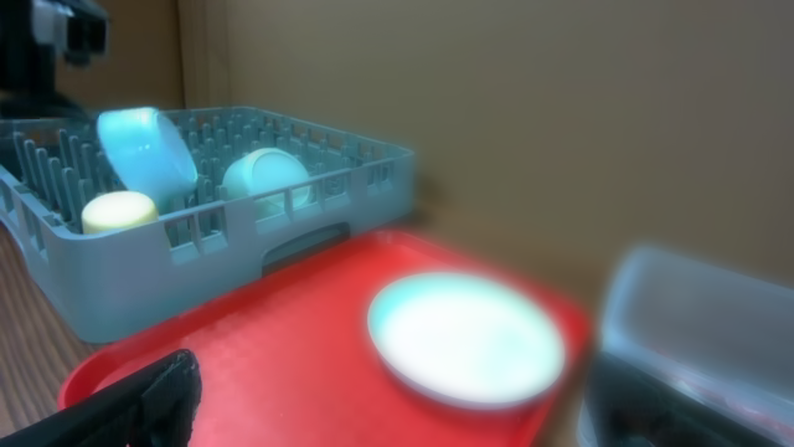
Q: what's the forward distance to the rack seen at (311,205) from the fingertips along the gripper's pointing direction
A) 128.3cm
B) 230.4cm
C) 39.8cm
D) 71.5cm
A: C
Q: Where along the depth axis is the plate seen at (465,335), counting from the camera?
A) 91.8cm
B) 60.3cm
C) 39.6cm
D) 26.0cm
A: C
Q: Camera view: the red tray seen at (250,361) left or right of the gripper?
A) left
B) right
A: A
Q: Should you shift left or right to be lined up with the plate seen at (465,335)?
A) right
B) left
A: A
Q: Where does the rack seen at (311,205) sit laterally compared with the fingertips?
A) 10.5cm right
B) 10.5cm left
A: B
